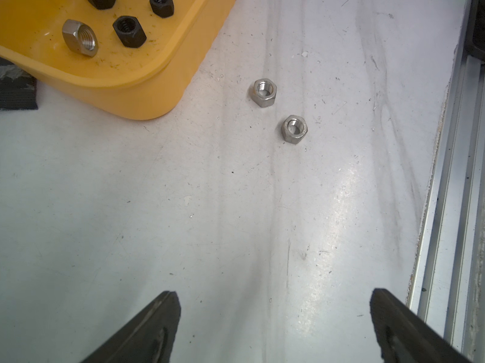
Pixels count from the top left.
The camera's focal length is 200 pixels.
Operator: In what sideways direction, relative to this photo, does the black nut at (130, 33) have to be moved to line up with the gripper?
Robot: Right
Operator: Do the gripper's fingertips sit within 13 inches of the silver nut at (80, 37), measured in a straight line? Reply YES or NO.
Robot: YES
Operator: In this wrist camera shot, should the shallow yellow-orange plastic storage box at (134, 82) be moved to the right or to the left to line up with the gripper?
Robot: Right
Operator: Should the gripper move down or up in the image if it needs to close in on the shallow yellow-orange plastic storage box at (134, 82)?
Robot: Up
